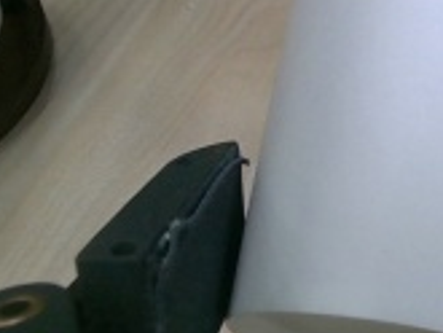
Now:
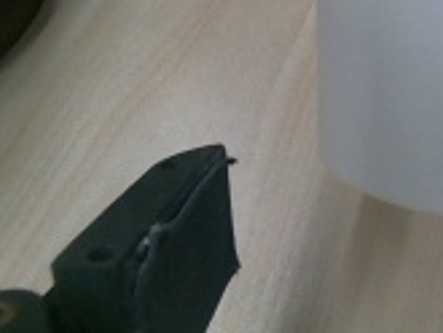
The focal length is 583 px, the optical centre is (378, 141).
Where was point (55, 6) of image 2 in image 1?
[50, 95]
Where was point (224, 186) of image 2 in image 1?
on the gripper
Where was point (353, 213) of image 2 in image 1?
hidden
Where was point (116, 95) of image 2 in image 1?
[105, 177]
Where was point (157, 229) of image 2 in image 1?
on the gripper
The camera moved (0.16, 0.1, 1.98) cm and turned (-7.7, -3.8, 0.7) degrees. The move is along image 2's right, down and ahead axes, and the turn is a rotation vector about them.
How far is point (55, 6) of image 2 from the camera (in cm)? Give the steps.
Same point in image 1: (50, 95)
Lens distortion: small
Corrected for the turn = (50, 95) rotated by (7.7, 3.8, -0.7) degrees = (93, 22)
Shift in x = 93 - 55 = 38 px
Pixels from centre = 93 - 378 = -285 px
Depth = (focal length × move right - pixels from centre × move ahead) / shift = (583 × 0.16 - (-285) × 1.98) / 38 = (93.28 - (-564.3)) / 38 = 657.58 / 38 = 17.3 cm
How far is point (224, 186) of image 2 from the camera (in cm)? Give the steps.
Same point in image 1: it moves with the camera, so can't triangulate
Estimated depth ≈ 9.0 cm
